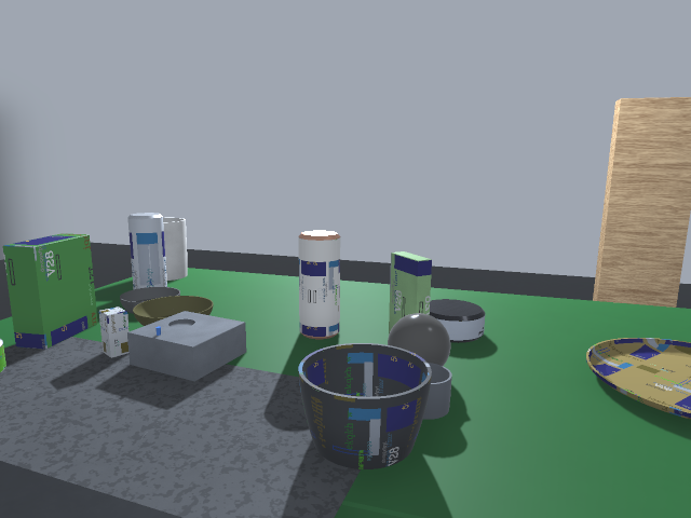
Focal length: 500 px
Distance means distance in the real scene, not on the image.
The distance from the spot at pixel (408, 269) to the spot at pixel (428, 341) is 12.5 centimetres.
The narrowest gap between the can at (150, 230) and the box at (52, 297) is 13.0 centimetres.
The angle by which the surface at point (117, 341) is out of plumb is 0°.
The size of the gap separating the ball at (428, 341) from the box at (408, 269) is 3.7 centimetres.
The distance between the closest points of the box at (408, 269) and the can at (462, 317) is 1.6 centimetres.
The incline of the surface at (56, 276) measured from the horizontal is 90°.
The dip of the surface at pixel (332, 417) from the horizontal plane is 82°.
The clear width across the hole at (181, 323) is 3.0 centimetres.
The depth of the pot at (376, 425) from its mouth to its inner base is 6.1 centimetres.
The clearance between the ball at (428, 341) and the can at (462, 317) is 6.9 centimetres.
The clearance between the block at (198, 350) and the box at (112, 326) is 2.5 centimetres.
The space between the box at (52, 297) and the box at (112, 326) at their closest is 7.1 centimetres.
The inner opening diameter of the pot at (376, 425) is 10.0 centimetres.
